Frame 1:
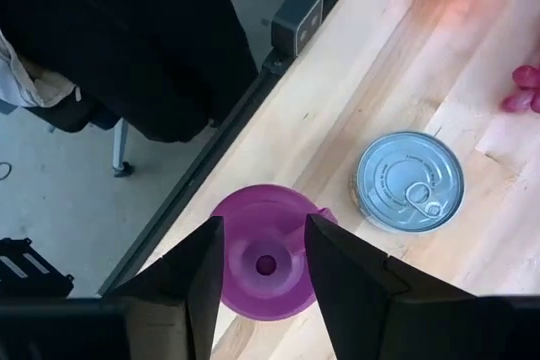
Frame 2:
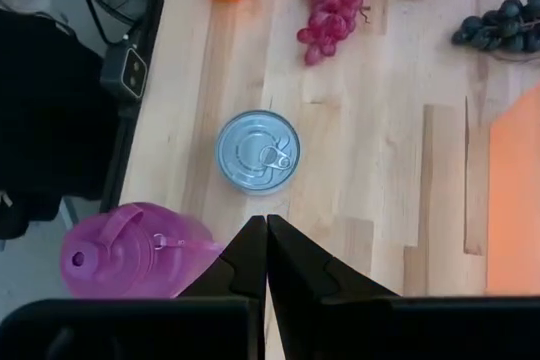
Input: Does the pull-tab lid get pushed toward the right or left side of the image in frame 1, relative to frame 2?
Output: right
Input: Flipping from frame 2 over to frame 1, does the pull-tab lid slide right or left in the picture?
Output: right
